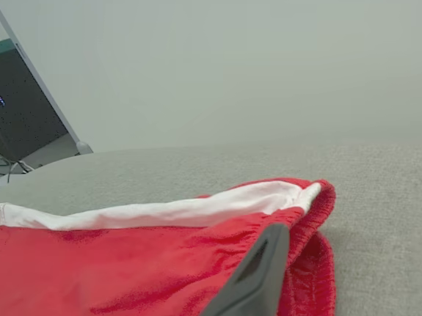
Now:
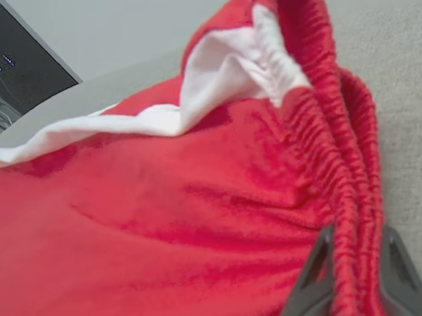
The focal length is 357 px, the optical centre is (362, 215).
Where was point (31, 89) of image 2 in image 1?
[16, 131]
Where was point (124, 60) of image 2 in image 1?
[126, 129]
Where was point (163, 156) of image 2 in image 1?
[204, 259]
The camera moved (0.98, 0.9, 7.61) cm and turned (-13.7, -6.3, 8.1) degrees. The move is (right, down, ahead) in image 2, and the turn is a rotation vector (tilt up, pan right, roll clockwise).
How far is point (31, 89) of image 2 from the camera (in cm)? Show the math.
Match in image 1: (16, 131)
Lens distortion: too large to triangulate
Depth: about 142.0 cm
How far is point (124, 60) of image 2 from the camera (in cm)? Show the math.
Match in image 1: (126, 129)
Lens distortion: too large to triangulate
Depth: about 80.1 cm
